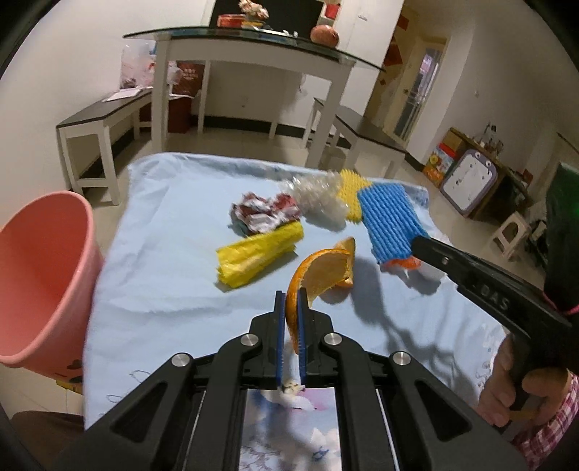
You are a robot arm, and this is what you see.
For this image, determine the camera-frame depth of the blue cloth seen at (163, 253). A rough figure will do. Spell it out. one hundred ninety-four millimetres
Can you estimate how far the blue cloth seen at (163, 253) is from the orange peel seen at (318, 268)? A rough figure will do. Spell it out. one hundred fifty-five millimetres
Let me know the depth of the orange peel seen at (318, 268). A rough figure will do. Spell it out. one hundred thirty-nine millimetres
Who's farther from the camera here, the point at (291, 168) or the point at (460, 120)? the point at (460, 120)
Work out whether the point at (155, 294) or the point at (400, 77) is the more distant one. the point at (400, 77)
